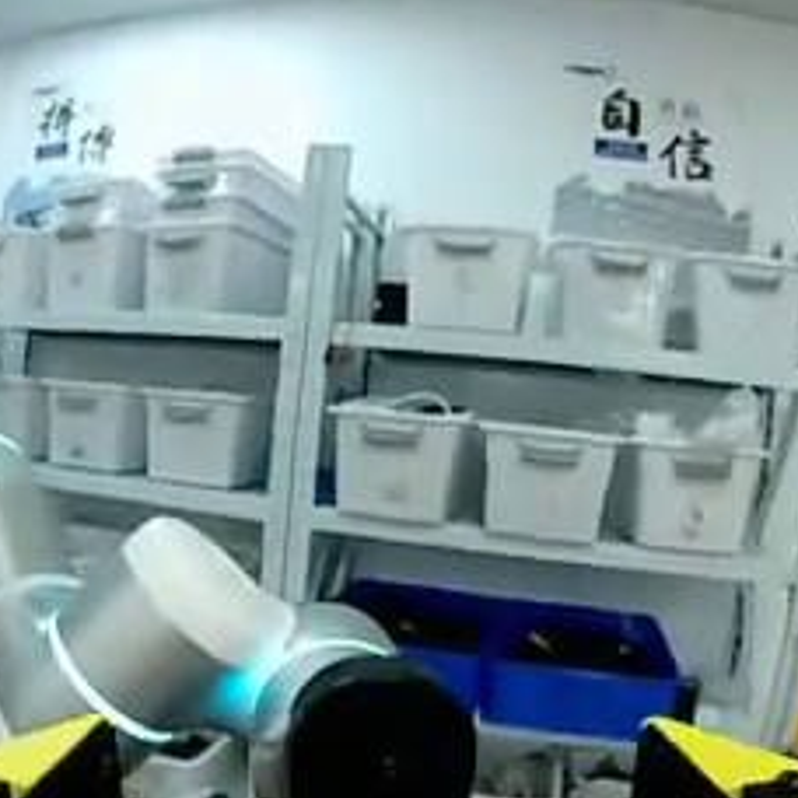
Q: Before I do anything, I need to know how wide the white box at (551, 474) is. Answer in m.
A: 0.24 meters
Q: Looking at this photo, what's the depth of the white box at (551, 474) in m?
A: 1.45 meters
